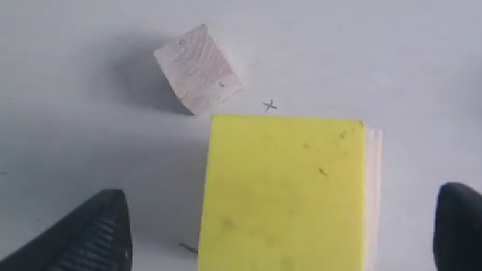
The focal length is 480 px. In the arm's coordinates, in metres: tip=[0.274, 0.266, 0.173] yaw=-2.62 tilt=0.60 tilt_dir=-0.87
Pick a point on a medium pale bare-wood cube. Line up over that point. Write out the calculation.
Medium pale bare-wood cube: pixel (203, 80)
Where the gripper would land: (296, 214)
Error right in the image ≈ -0.065 m
Error up in the image ≈ 0.078 m
Image right, in the arm's axes = (cos(yaw), sin(yaw)) = (cos(-2.62), sin(-2.62)) = (-0.867, -0.498)
Image up, in the arm's axes = (-sin(yaw), cos(yaw)) = (0.498, -0.867)
Move = error right × image right + error up × image up = -0.065 × (-0.867, -0.498) + 0.078 × (0.498, -0.867) = (0.095, -0.035) m
New position = tip + move = (0.274, 0.266) + (0.095, -0.035) = (0.369, 0.231) m
Length of the move = √(0.095² + (-0.035)²) = 0.101 m
Lined up before moving (within 0.02 m)? 0.101 ≥ 0.02, so no
